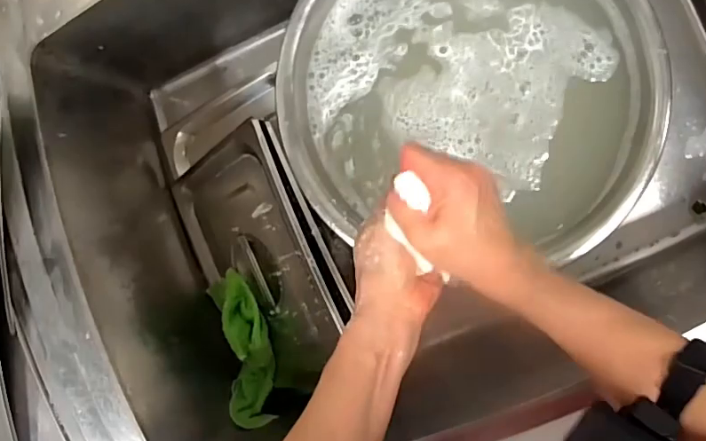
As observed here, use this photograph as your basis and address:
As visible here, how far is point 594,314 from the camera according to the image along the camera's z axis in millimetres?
322

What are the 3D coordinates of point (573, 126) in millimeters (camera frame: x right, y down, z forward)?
(242, -102, 561)

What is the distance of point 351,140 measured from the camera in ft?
1.974

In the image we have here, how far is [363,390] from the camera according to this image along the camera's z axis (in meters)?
0.356

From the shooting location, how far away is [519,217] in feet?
1.883

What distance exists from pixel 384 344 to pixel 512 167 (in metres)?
0.297

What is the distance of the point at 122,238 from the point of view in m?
0.642

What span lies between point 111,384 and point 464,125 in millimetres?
478

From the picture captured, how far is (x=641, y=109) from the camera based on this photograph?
1.753ft

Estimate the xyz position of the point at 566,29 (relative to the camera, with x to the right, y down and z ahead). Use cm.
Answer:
(23.4, -21.4, 54.9)

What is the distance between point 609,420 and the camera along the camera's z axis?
28.4 cm

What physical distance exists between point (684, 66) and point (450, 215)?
1.716 feet

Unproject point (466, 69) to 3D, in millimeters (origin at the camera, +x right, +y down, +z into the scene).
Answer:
(122, -166, 577)

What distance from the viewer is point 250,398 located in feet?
2.323

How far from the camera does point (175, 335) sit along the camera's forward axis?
662mm
